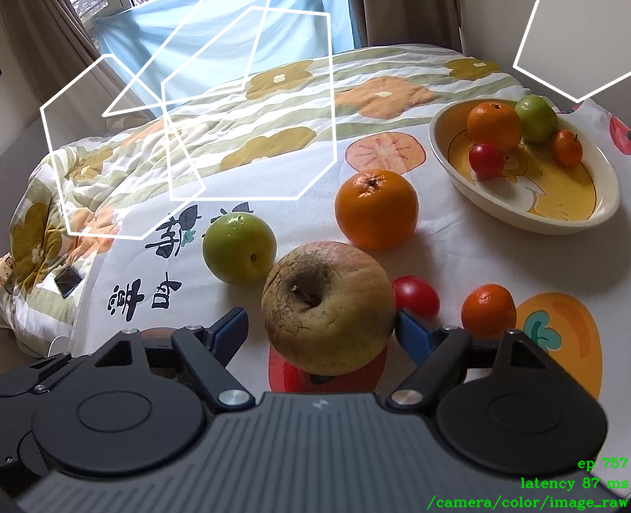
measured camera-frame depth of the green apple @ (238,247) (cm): 20
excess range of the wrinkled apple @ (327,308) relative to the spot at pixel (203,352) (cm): 4
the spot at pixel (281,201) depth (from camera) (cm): 28
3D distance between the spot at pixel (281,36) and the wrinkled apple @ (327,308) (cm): 155
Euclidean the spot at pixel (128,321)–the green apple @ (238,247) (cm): 14
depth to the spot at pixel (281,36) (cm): 121
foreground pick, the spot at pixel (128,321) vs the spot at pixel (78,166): spot at pixel (128,321)
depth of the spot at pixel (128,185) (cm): 82
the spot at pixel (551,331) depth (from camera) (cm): 14
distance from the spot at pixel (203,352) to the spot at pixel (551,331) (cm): 20
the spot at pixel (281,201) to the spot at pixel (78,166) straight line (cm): 121
